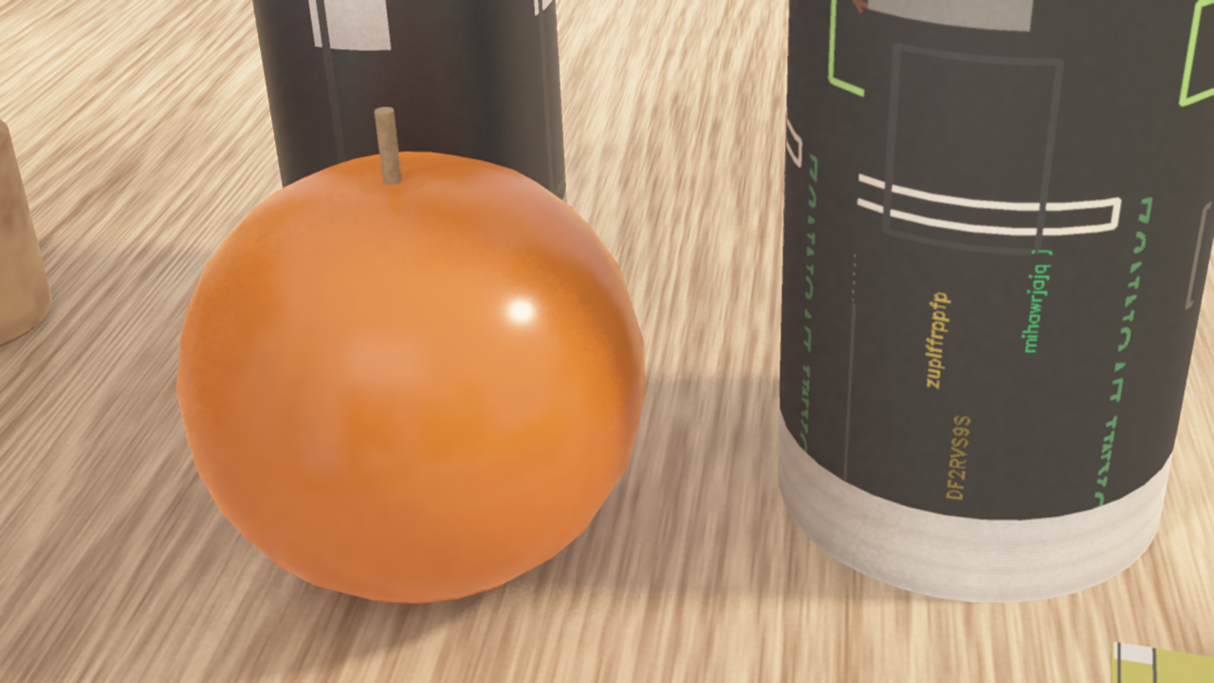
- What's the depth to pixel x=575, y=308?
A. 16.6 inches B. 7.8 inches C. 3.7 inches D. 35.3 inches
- B
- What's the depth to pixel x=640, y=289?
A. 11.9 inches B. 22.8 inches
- A
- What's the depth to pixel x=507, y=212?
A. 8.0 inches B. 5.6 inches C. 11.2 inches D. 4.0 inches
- A
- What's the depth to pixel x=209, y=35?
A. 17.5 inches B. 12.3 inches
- A
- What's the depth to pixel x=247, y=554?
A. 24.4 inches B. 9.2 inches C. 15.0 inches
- B
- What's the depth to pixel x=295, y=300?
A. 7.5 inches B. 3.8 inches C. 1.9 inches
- A
